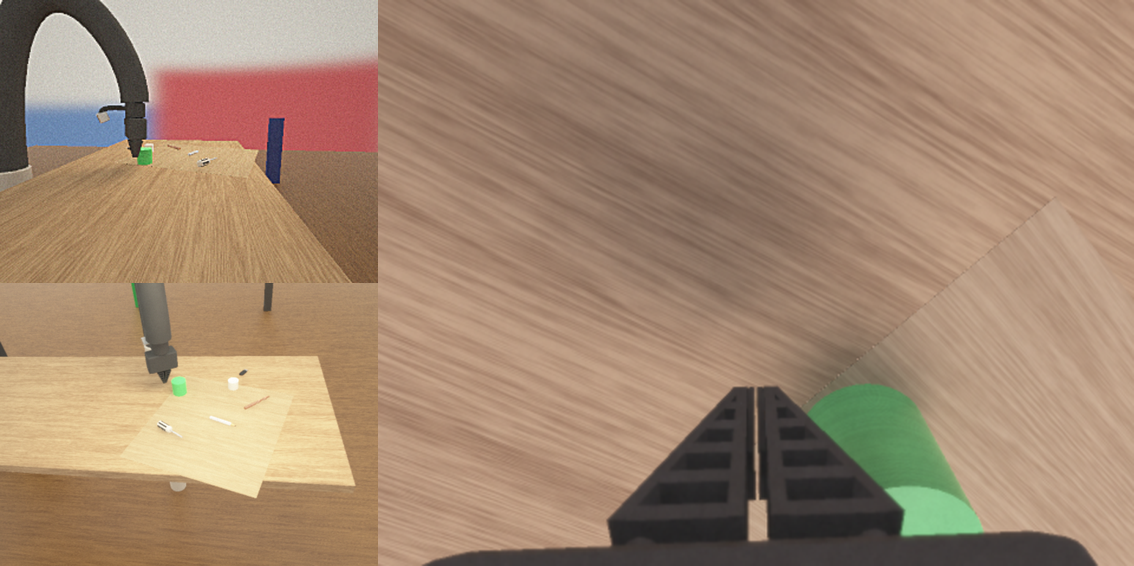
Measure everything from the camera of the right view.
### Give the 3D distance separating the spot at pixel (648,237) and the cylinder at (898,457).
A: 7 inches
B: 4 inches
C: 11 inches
B

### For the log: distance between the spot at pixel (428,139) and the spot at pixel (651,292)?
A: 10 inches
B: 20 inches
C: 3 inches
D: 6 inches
C

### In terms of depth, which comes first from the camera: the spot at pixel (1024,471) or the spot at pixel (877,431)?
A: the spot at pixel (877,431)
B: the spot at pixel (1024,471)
A

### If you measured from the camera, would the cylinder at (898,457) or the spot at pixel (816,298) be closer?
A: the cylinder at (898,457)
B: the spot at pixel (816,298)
A

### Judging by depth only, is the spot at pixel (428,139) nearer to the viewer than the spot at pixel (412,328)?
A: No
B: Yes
B

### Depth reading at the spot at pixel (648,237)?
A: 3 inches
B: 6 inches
B

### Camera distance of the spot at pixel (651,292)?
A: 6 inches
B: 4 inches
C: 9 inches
A

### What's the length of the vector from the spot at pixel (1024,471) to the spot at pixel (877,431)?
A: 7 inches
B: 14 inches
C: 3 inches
C

